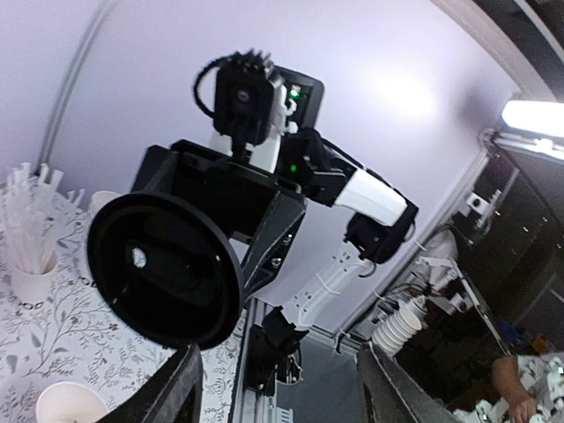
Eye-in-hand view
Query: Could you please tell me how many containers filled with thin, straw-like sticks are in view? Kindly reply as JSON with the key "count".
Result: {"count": 1}
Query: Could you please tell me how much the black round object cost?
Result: I'm sorry, but I can't tell its price from a photo.
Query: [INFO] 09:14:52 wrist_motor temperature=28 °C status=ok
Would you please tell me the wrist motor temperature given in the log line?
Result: It is 28 °C.
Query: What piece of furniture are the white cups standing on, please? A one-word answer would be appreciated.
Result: Table
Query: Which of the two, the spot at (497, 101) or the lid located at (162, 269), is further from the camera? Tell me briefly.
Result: Probably the spot at (497, 101).
